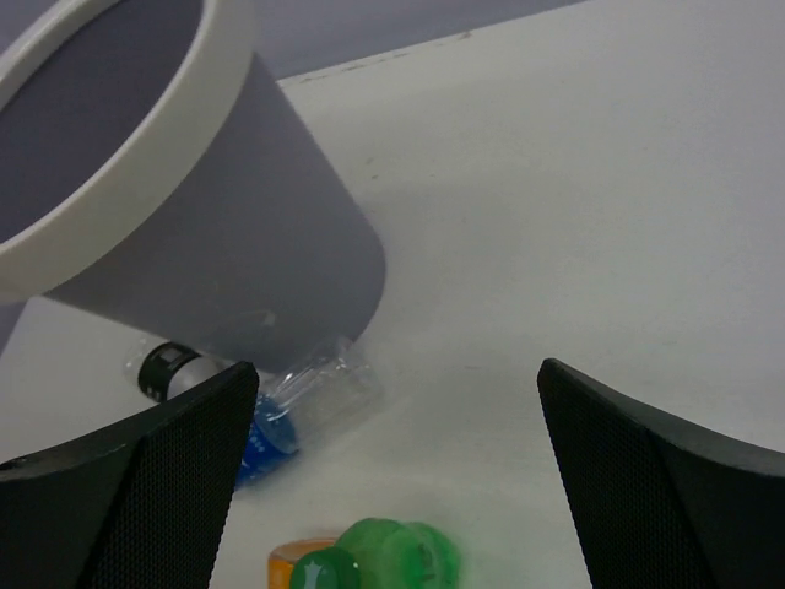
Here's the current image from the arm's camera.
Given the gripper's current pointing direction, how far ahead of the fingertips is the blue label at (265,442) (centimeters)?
Approximately 8.2 centimeters.
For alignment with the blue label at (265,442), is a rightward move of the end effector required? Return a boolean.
false
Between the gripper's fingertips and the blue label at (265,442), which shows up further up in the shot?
The gripper's fingertips.
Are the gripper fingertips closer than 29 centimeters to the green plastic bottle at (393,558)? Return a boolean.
true
